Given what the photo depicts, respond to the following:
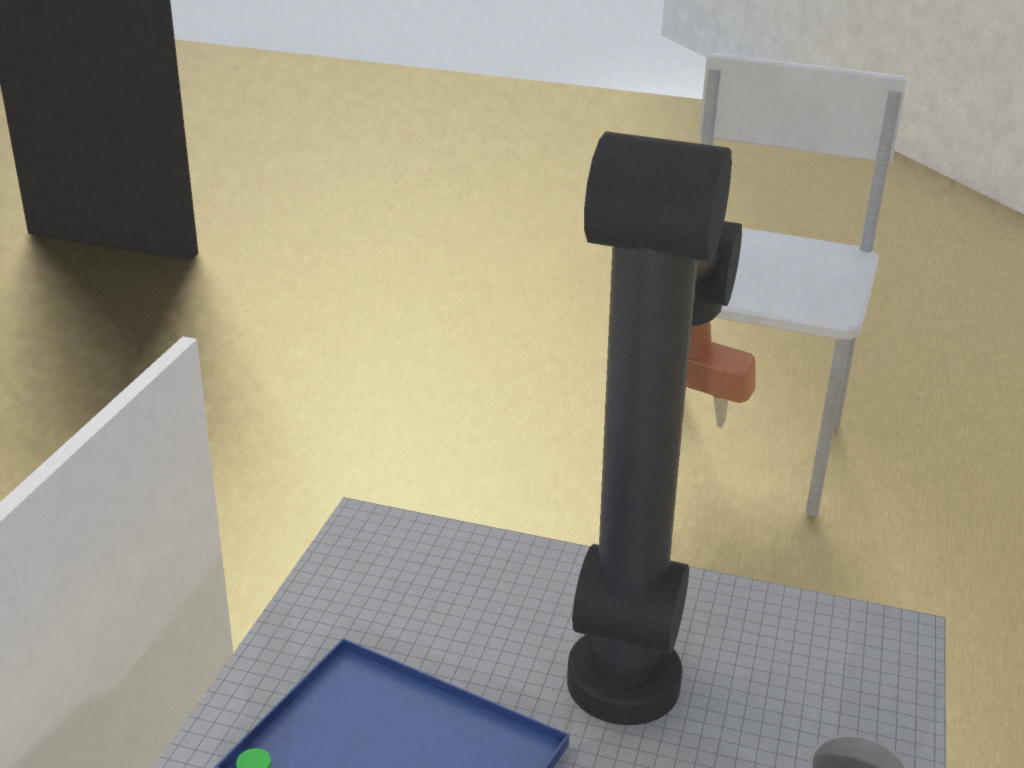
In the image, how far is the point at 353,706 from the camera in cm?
131.3

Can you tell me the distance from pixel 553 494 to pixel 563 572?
125.1cm

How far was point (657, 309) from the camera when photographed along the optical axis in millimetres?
1041

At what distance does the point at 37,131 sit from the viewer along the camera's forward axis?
366.9 cm

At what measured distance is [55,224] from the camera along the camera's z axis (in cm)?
381.6

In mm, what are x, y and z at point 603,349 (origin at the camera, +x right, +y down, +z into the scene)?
(241, -91, 3334)

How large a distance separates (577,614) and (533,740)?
0.453 feet

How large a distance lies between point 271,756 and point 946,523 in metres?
1.87

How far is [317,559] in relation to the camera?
5.000ft

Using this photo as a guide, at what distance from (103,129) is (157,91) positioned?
0.23 m

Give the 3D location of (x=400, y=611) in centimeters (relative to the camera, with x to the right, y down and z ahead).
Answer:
(-12.8, 26.1, 144.7)

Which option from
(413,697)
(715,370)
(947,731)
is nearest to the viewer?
(413,697)

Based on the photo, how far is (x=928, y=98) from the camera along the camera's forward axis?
14.738 feet

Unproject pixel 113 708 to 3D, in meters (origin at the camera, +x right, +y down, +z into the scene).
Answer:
(-0.487, 0.396, 1.543)

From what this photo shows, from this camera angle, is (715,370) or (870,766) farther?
(715,370)

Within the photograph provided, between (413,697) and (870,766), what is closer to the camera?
(870,766)

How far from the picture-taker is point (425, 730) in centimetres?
128.6

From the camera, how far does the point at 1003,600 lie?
8.187 ft

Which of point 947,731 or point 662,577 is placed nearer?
point 662,577

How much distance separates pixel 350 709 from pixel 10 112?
2.91 meters

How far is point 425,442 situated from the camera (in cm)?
293.0

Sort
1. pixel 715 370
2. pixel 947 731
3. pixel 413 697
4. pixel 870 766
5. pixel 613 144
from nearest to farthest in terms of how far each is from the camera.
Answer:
pixel 613 144 < pixel 870 766 < pixel 413 697 < pixel 715 370 < pixel 947 731

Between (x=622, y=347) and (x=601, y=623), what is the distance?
0.33m
